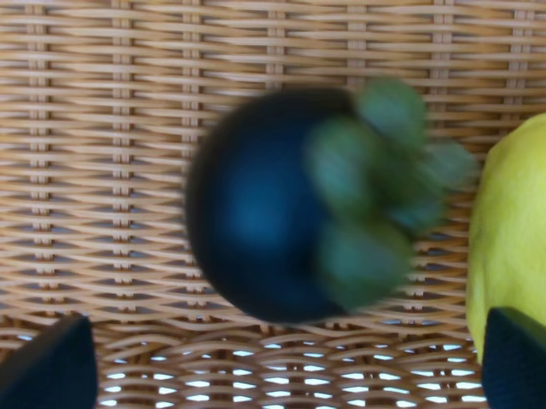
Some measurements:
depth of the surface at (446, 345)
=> 0.205 metres
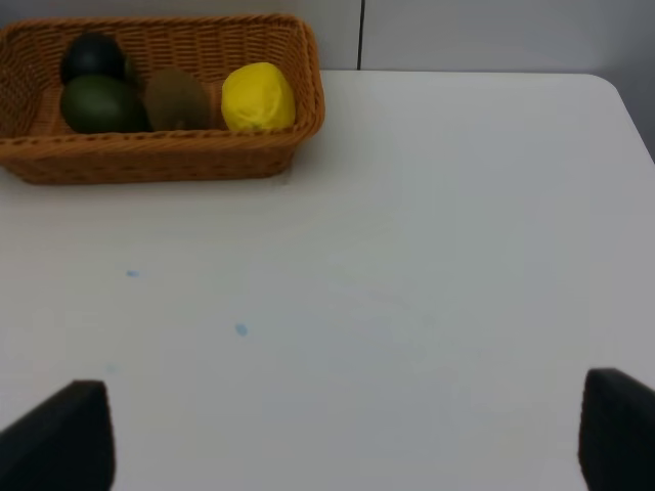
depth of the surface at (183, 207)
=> 0.474 metres
